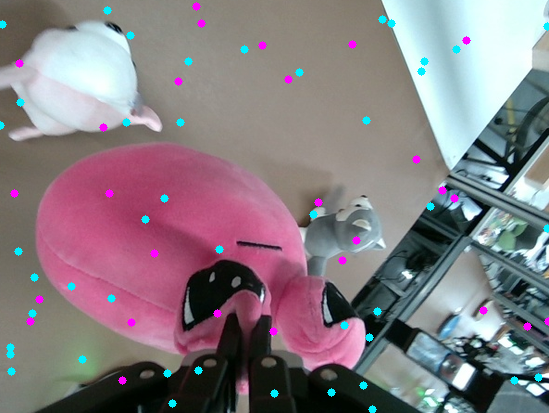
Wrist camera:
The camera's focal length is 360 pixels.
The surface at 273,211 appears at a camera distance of 233 mm.
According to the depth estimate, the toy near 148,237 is 191 mm from the camera.
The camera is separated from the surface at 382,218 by 1112 mm.
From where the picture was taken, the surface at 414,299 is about 1792 mm away.
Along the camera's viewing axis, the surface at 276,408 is 88 mm out.
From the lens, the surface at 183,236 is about 196 mm away.
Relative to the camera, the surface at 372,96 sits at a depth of 820 mm.
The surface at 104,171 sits 211 mm from the camera.
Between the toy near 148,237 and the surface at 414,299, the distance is 1831 mm.
